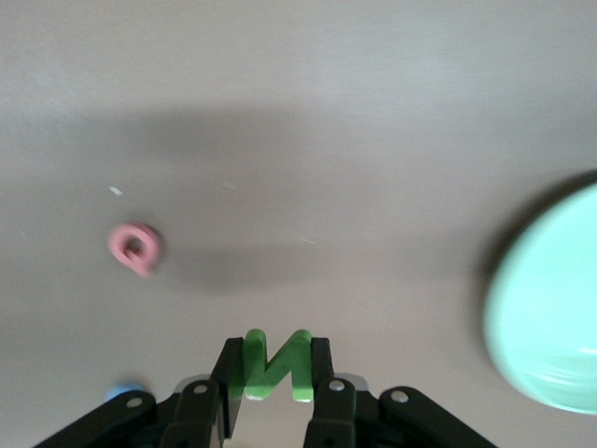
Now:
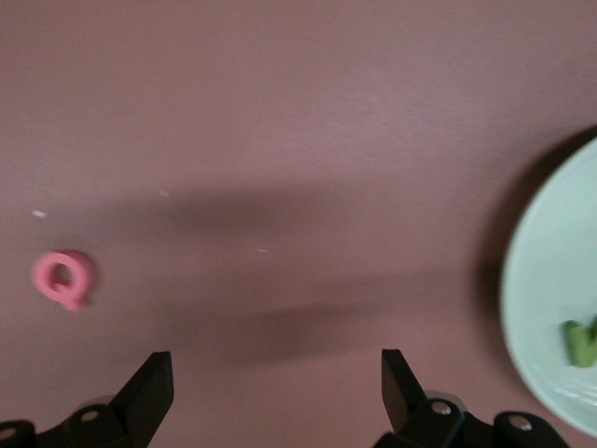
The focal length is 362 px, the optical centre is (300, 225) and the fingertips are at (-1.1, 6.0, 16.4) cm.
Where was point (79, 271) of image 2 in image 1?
[149, 242]
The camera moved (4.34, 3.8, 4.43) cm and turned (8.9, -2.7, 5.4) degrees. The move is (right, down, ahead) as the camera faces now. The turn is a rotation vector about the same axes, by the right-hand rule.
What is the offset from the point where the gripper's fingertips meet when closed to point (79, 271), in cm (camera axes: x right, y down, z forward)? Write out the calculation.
Match in image 1: (149, 242)
Lens distortion: small
With the camera's turn undone = (149, 242) rotated by (-8.9, 2.7, -5.4) degrees = (170, 312)
Shift in x = 170 - 79 = 91 px
Pixels from centre = 170 - 300 = -130 px
Depth = (focal length * move right - pixels from centre * move ahead) / shift = (362 * 4.34 - (-130) * 4.43) / 91 = (1571.08 - (-575.9)) / 91 = 2146.98 / 91 = 23.6 cm
Right of the camera: about -14.6 cm
Down from the camera: about 3.0 cm
From the fingertips = (right, down, depth) - fingertips = (-14.6, 3.0, 23.6) - (-1.1, 6.0, 16.4) = (-13.5, -3.0, 7.2) cm
If I closed now, would that point be between the fingertips? no
